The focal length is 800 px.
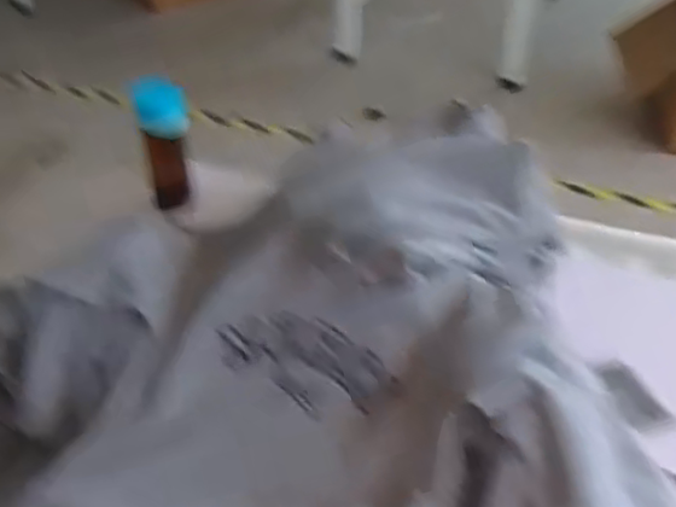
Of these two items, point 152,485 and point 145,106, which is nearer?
point 152,485

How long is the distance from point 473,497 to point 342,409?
0.156m

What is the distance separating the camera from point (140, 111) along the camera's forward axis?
1220 millimetres

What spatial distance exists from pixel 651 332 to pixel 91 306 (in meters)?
0.781

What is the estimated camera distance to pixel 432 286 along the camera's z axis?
2.656ft

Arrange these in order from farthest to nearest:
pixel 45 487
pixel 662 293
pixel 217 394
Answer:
pixel 662 293
pixel 217 394
pixel 45 487

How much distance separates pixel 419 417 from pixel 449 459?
0.054 meters

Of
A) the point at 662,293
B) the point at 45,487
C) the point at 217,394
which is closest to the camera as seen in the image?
the point at 45,487

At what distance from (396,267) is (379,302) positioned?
3.9cm

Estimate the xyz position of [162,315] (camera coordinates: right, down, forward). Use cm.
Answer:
(-19.5, 6.9, 86.9)

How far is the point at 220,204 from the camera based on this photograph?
4.752ft

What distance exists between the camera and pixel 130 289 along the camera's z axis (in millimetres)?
875

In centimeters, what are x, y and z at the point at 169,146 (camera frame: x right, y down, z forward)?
(-26.9, -16.9, 125.9)

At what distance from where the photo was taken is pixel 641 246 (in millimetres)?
1638

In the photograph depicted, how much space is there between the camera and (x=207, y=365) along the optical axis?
839 mm

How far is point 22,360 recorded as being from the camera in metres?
0.903

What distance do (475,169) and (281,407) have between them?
343 mm

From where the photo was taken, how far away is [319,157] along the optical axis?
3.346 feet

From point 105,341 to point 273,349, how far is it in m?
0.199

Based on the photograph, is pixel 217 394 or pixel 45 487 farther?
pixel 217 394

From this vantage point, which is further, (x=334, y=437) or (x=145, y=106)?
(x=145, y=106)

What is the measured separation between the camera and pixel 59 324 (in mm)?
890

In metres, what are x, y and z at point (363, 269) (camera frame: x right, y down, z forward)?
(0.025, 0.017, 0.816)
